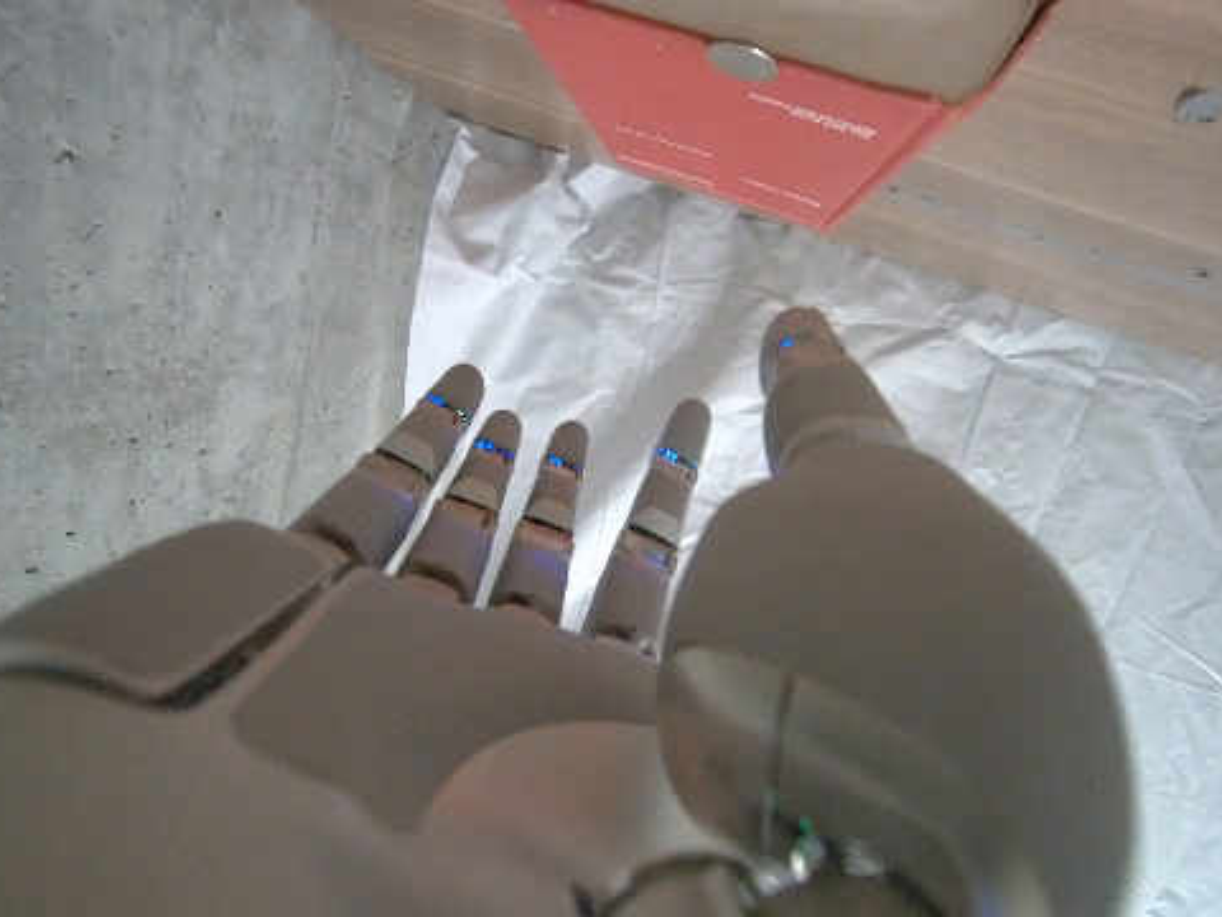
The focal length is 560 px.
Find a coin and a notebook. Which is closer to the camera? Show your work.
Coin: pixel (742, 59), depth ≈ 17.9 cm
Notebook: pixel (782, 103), depth ≈ 20.6 cm
Depths: 17.9 < 20.6
Closer to the camera: coin
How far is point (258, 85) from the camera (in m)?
0.422
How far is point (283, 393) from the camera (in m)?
0.563
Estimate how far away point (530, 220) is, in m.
0.654
